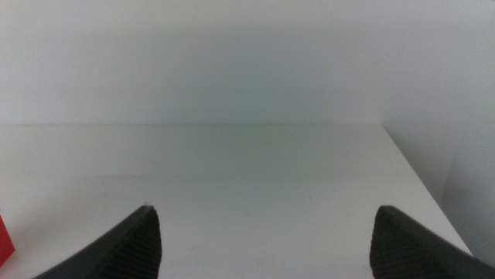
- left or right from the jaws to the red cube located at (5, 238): Left.
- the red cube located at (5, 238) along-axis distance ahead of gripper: 20 cm.
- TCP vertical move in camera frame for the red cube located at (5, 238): Down.
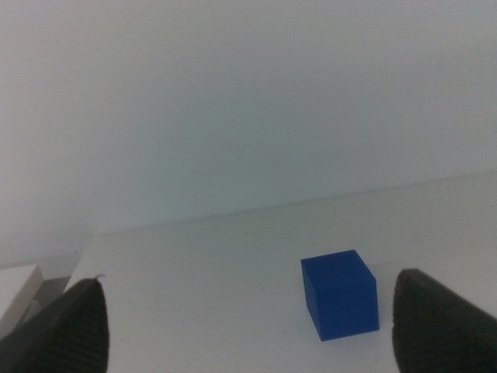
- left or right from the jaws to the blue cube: Right.
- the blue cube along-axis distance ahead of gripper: 22 cm.
